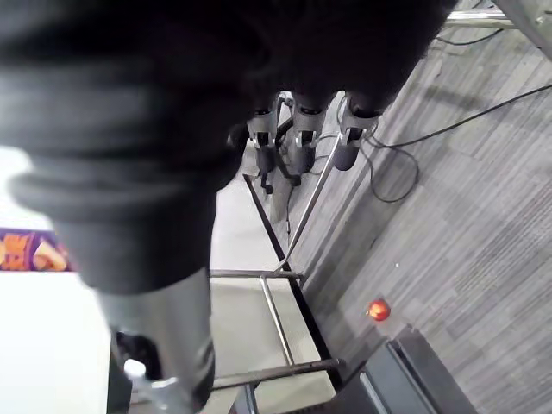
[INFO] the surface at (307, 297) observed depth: 47.1 inches
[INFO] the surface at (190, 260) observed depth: 2.5 inches
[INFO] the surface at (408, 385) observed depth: 23.2 inches
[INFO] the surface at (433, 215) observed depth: 28.7 inches
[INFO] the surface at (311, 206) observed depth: 40.0 inches
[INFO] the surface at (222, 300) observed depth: 39.7 inches
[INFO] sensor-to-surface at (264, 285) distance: 44.5 inches
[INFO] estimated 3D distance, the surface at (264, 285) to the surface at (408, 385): 25.4 inches
